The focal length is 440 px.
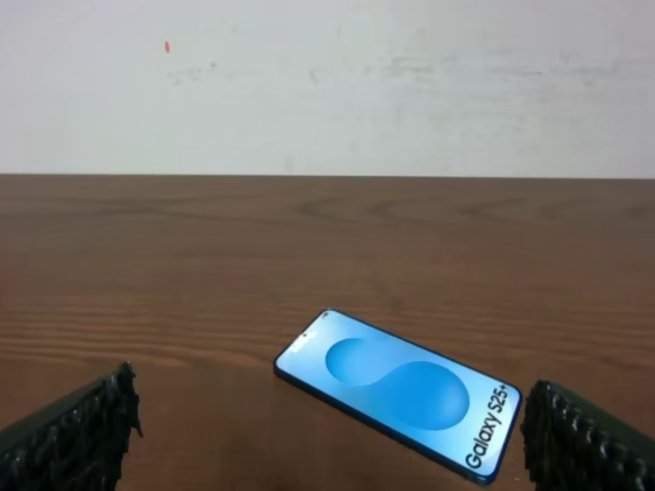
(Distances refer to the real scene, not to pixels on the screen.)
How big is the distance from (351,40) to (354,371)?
1.308ft

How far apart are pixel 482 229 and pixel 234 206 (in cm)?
28.7

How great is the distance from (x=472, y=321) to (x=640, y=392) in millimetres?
121

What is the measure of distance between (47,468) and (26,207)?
56.1cm

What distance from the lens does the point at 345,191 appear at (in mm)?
567

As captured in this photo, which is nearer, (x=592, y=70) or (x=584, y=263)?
(x=584, y=263)

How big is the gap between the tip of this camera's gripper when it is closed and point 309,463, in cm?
18.4

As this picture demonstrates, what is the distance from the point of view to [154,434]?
0.270m

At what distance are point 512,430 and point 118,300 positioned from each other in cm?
32.0

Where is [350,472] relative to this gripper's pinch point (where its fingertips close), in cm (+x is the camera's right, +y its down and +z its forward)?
(1.3, 9.5, 15.5)

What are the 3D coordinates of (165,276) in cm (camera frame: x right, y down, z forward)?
(-15.0, 2.8, 41.2)

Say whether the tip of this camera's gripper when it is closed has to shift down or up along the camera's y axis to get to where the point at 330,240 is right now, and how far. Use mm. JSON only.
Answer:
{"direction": "up", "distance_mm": 39}

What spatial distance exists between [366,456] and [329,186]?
38.2cm

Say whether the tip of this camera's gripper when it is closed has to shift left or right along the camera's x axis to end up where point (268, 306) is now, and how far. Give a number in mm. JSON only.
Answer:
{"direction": "left", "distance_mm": 50}

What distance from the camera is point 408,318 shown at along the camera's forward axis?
0.362 m

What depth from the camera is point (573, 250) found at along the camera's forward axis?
45.0 centimetres

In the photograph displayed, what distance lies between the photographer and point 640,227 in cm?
49.2

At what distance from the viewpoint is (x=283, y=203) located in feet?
1.772

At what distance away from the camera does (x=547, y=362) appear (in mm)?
321

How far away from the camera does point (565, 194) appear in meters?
0.564

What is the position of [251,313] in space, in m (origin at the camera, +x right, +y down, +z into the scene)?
(-0.063, 0.056, 0.368)

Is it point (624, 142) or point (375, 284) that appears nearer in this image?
point (375, 284)

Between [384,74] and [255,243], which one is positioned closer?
[255,243]

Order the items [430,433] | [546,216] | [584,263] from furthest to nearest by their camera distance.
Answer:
[546,216], [584,263], [430,433]

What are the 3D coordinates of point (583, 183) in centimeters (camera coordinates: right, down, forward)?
(34.7, -8.4, 59.4)

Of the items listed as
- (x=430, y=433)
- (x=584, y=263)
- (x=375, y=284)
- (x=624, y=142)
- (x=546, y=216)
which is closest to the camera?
(x=430, y=433)

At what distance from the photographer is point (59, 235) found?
1.558ft
